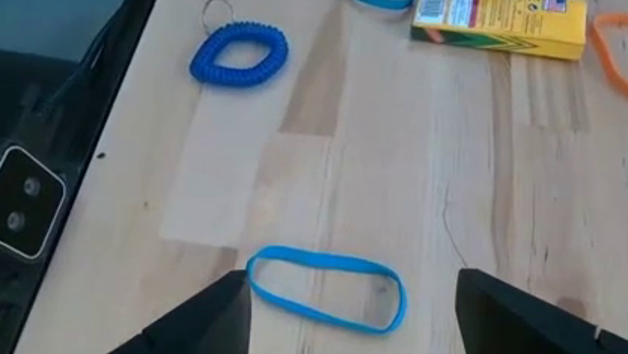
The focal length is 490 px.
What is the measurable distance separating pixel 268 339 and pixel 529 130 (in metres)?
0.173

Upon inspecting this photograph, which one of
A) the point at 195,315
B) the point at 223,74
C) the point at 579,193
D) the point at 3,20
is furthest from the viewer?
the point at 3,20

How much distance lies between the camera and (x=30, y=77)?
1.858 feet

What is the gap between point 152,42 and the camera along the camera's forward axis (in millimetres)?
312

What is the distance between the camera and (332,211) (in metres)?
0.247

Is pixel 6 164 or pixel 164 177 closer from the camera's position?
pixel 6 164

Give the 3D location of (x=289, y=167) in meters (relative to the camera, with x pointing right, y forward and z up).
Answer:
(-0.013, 0.261, 0.004)

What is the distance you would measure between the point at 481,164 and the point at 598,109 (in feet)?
0.246

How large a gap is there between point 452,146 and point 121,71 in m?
0.202

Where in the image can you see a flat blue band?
[326,291]

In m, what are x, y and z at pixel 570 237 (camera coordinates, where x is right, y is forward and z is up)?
(0.123, 0.231, -0.029)

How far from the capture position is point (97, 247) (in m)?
0.247

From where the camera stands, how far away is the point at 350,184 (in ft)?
0.834

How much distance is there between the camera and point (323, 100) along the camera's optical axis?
28.1 cm

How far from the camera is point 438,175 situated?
0.253 metres

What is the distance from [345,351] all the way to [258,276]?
0.054 m

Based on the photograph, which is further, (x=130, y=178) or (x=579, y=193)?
(x=130, y=178)

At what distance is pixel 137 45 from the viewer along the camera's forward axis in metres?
0.313
